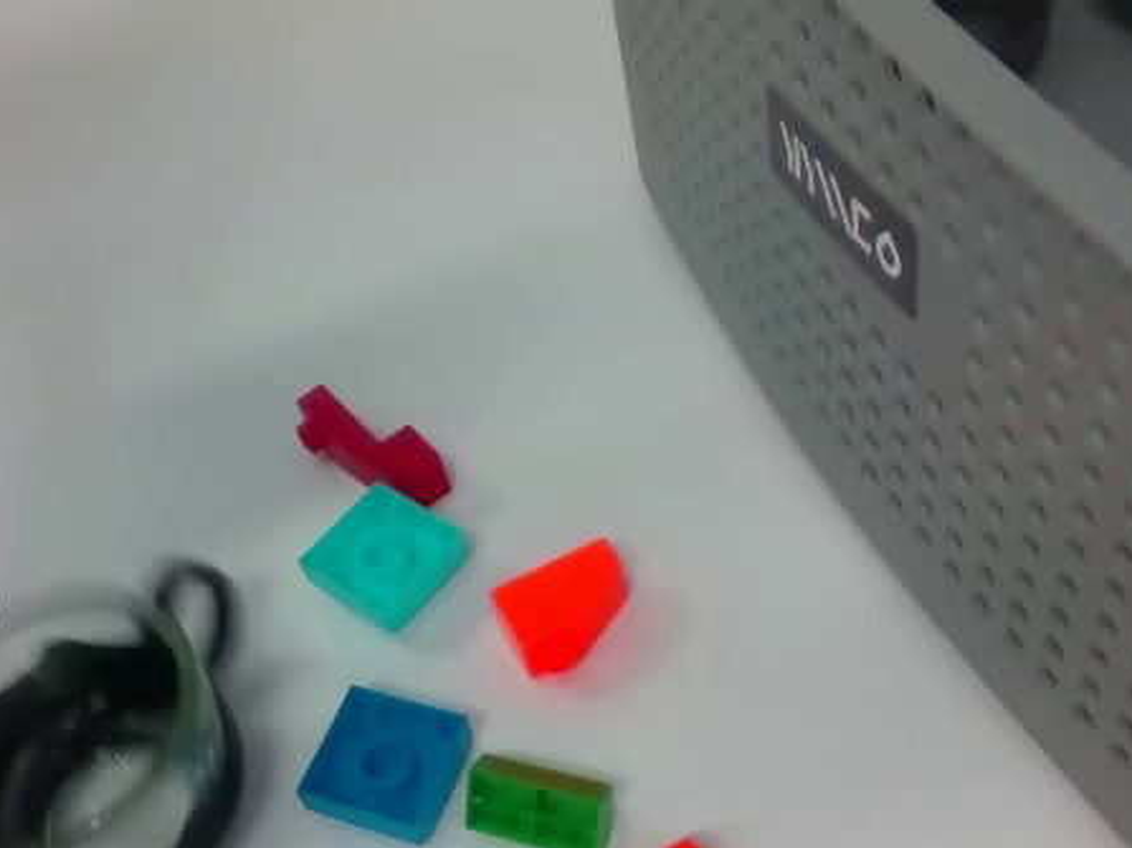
### Edge to edge, how wide is the green block at (543, 808)? A rough figure will do.
17 millimetres

### Say how far the green block at (543, 808) is from the blue block at (386, 770). A rough figure will do.
39 millimetres

### To pick up the blue block at (386, 770), how wide is it across? A rough figure will do.
33 millimetres

### How far does the green block at (543, 808) extend at its longest? A rough figure will do.
33 millimetres

